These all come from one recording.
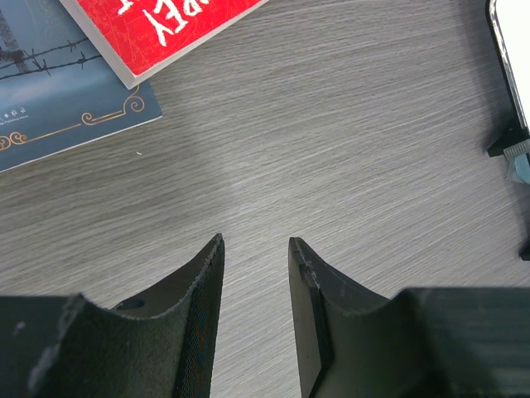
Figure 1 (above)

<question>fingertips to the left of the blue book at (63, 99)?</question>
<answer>No.</answer>
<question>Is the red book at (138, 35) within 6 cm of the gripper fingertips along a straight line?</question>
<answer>No.</answer>
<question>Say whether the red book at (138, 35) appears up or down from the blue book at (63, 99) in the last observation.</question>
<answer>Up.</answer>
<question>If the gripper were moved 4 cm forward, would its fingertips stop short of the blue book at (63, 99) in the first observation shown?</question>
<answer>Yes.</answer>
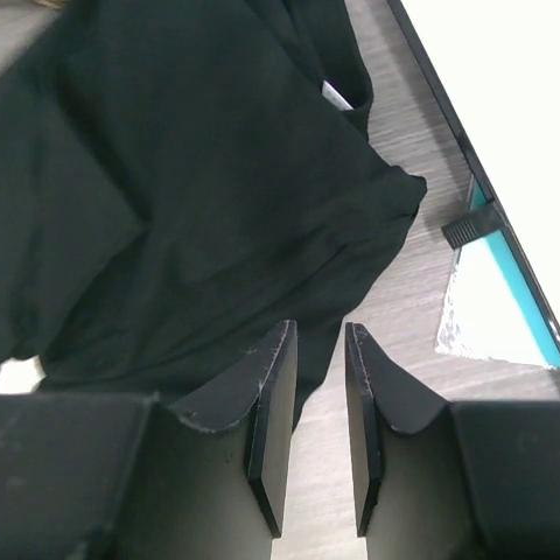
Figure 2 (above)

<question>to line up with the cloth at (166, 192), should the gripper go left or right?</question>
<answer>Left.</answer>
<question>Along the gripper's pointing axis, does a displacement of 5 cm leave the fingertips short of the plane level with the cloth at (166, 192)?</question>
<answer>Yes.</answer>
